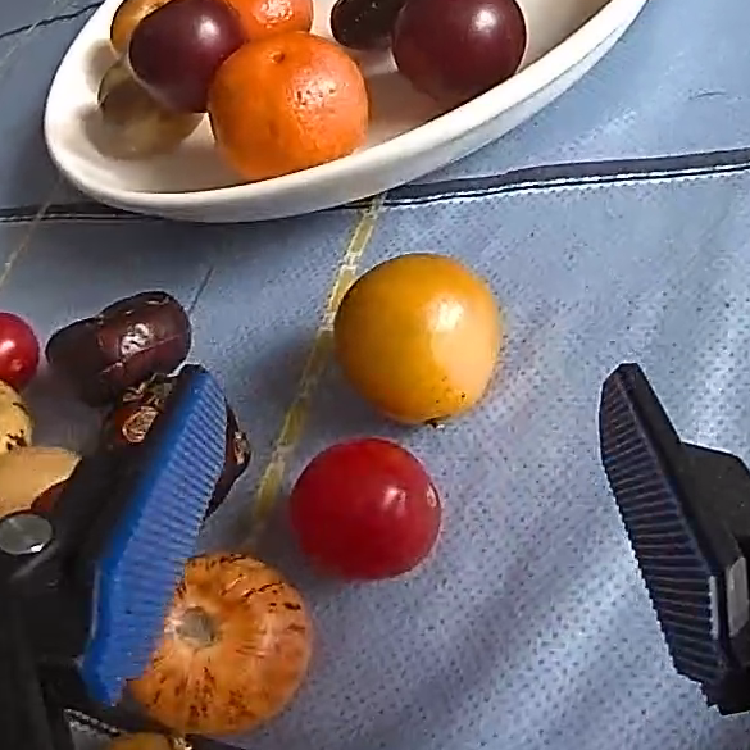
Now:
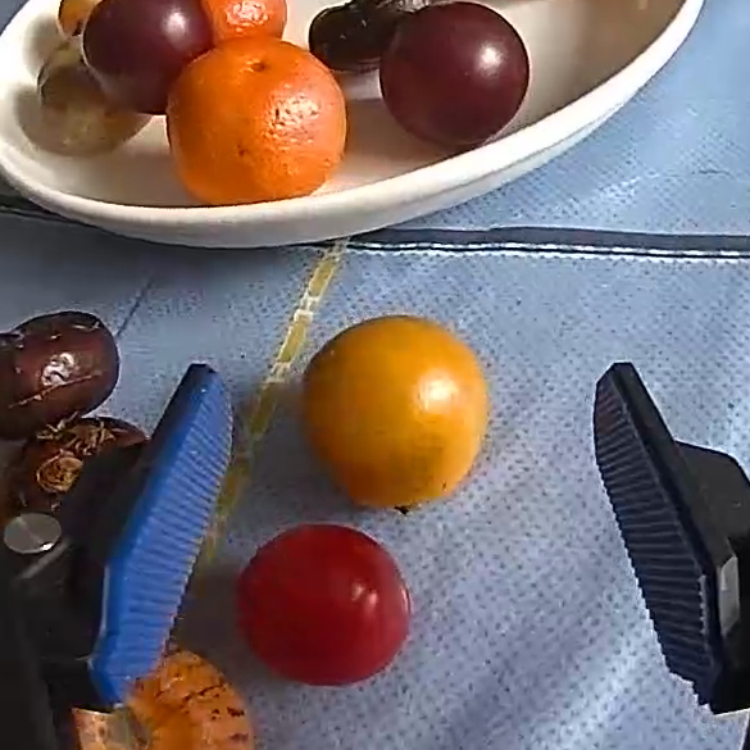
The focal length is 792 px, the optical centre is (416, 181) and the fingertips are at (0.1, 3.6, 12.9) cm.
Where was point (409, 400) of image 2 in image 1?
[423, 327]
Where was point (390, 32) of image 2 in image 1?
[396, 10]
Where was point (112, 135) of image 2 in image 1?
[168, 136]
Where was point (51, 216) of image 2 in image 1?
[122, 214]
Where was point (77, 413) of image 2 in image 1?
[157, 374]
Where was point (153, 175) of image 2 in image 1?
[207, 165]
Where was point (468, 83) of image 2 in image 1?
[467, 46]
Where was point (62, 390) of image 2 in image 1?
[139, 356]
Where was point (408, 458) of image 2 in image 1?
[429, 378]
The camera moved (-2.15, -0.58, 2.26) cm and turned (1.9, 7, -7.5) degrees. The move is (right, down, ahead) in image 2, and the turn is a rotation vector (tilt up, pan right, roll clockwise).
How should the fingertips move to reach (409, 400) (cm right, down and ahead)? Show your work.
In image 1: (423, 327)
Lens distortion: small
Corrected for the turn = (423, 327) rotated by (-1.9, -7, 7.5) degrees = (305, 349)
Shift in x = 305 − 409 = -104 px
Pixels from centre = 305 − 416 = -111 px
Depth = (focal length × move right − pixels from centre × move ahead) ÷ shift = (792 × (-2.15) − (-111) × 2.26) ÷ (-104) = (-1702.8 − (-250.86)) ÷ (-104) = -1451.94 ÷ (-104) = 14.0 cm
Right of the camera = (x − centre x) × depth ÷ focal length = (409 − 416) × 14.0 ÷ 792 = -0.1 cm
Down from the camera = (y − centre y) × depth ÷ focal length = (400 − 181) × 14.0 ÷ 792 = 3.9 cm
Offset = (right, down, depth) − fingertips = (-0.1, 3.9, 14.0) − (0.1, 3.6, 12.9) = (-0.2, 0.3, 1.1) cm
Would the fingertips close on that exact spot? maybe
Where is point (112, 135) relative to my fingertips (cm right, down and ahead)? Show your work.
In image 1: (168, 136)
Lens distortion: too large to triangulate
Depth ≈ 23.7 cm
Right of the camera ≈ -9.6 cm
Down from the camera ≈ -1.5 cm
Offset = (right, down, depth) − fingertips = (-9.6, -1.5, 23.7) − (0.1, 3.6, 12.9) = (-9.7, -5.1, 10.8) cm
Would the fingertips close on that exact spot? no
